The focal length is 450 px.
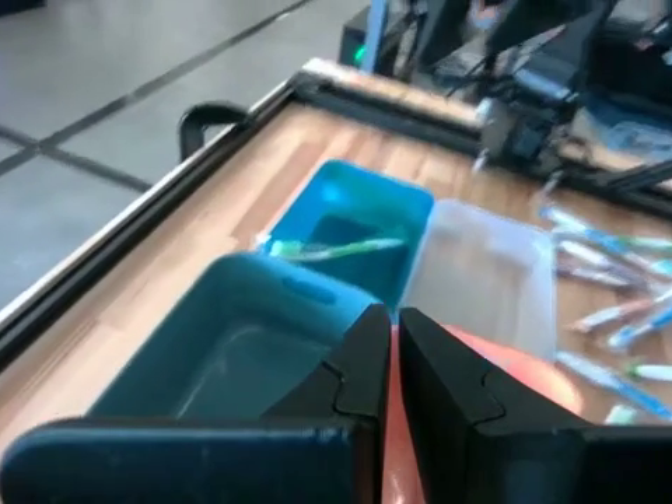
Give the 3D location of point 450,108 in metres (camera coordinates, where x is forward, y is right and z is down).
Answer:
(0.787, 0.200, -0.251)

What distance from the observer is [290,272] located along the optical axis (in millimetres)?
361

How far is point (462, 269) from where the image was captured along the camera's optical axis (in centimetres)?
50.4

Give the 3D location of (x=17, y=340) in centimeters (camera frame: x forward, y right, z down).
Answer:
(35.5, -24.5, 6.9)

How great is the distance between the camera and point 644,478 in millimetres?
35

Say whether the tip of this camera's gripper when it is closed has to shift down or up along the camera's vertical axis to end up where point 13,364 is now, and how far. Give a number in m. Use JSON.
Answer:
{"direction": "down", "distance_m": 0.066}

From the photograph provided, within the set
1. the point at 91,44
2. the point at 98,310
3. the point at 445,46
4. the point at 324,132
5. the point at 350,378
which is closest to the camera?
the point at 350,378

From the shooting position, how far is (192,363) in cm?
35.1

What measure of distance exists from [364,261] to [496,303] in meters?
0.146

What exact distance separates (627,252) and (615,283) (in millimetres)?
73

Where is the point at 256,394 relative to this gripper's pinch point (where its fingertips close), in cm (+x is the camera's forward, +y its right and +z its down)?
(25.2, -7.7, 9.3)

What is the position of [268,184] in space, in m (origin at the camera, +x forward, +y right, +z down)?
(0.568, -0.084, -0.084)

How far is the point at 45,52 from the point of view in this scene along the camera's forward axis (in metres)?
2.669

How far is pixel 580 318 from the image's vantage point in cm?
47.5

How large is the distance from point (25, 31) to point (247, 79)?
4.549 ft

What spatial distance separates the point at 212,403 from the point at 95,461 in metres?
0.337

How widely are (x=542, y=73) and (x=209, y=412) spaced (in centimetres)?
56.9

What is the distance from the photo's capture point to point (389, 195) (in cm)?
50.6

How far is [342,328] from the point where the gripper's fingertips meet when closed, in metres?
0.272

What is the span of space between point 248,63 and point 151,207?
2.756 meters

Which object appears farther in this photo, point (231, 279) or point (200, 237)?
point (200, 237)

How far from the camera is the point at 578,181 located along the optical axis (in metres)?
0.660

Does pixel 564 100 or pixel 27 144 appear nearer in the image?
pixel 564 100

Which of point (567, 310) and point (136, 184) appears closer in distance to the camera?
point (567, 310)

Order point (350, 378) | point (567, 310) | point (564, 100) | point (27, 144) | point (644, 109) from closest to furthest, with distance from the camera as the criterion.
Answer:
point (350, 378), point (567, 310), point (564, 100), point (644, 109), point (27, 144)

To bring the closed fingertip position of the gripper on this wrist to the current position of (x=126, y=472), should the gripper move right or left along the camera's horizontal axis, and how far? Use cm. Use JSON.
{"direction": "left", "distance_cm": 3.1}

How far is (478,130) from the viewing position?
0.725m
